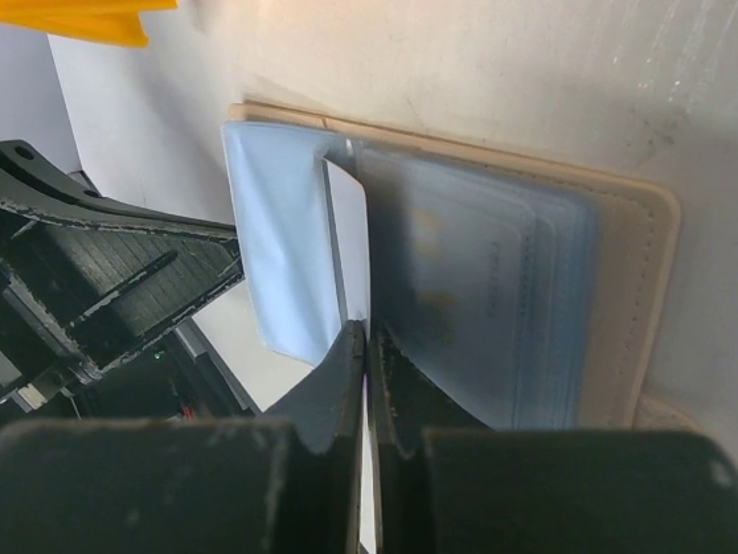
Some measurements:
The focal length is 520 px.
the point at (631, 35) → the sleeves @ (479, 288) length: 2.3 inches
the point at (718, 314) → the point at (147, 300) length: 7.4 inches
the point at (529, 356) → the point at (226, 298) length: 8.3 inches
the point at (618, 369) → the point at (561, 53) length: 2.5 inches
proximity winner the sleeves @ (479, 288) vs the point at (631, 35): the point at (631, 35)
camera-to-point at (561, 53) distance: 3.6 inches
